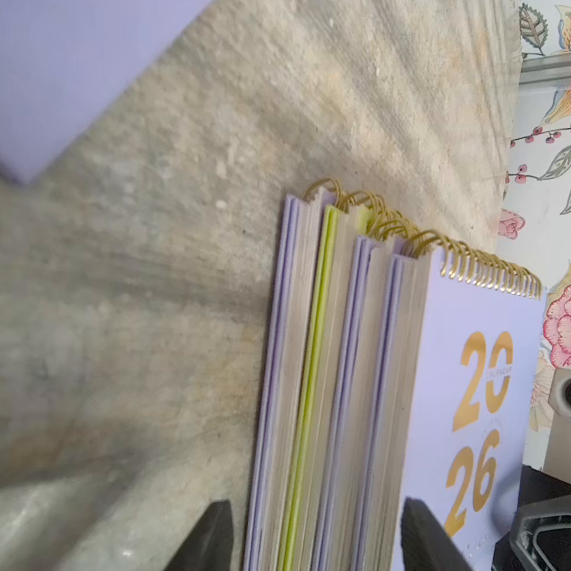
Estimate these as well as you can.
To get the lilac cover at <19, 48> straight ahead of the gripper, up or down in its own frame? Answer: up
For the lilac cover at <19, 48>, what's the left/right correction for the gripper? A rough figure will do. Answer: left: 0.05 m
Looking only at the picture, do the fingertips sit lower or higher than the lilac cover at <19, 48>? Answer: lower
